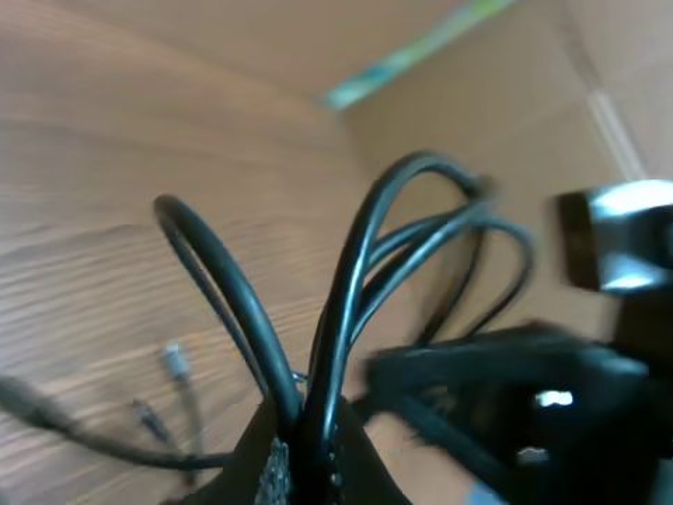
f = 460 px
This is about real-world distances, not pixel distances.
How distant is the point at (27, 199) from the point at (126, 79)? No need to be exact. 0.21 meters
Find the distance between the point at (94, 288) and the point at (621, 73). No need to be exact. 0.82 meters
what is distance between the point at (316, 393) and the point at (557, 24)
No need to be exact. 0.90 meters
